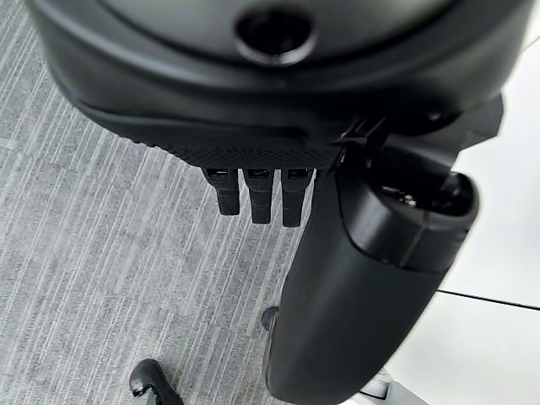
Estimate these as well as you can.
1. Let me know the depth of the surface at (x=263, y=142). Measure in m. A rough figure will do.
~0.06 m
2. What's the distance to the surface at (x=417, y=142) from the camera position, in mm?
~56 mm
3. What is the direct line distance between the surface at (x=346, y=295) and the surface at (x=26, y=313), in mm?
~781 mm
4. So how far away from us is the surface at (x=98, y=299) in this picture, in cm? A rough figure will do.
~57 cm
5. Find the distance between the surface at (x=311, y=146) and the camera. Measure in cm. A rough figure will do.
~7 cm
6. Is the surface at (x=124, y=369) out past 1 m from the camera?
no
